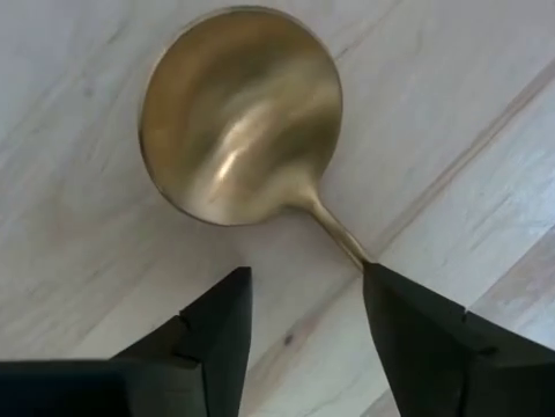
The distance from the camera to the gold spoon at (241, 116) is 10.1 centimeters.
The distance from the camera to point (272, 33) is 9.7 centimeters.
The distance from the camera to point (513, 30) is 11.5 centimeters.
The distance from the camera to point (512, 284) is 14.3 centimeters.
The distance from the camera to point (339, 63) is 10.4 centimeters.
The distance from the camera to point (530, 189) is 13.3 centimeters.
